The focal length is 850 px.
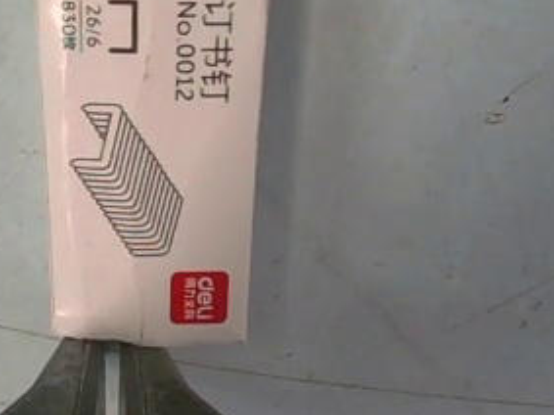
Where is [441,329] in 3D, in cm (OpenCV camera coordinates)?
(2.8, 2.2, 15.8)

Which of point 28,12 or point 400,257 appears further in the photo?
point 400,257

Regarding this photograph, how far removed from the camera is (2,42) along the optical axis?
0.408ft

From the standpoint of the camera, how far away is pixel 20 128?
0.130m

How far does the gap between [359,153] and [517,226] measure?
0.100 ft

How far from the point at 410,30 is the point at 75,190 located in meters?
0.056

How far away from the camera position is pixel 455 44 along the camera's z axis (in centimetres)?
13.4

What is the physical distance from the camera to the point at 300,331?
154mm

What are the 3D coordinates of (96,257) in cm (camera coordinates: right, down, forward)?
(-2.6, 0.7, 11.9)

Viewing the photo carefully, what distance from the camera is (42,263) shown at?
0.465ft

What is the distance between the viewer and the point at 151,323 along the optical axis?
0.408ft

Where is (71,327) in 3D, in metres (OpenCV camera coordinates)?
(-0.031, 0.018, 0.123)

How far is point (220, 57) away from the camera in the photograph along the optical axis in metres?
0.113

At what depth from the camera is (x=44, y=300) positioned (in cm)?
14.5

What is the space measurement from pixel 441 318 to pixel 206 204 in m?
0.057

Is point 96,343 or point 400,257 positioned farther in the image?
point 400,257

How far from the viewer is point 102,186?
11.6cm

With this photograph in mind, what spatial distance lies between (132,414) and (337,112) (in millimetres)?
62

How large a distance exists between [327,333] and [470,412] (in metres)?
0.033

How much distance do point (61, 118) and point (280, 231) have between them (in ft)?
0.154
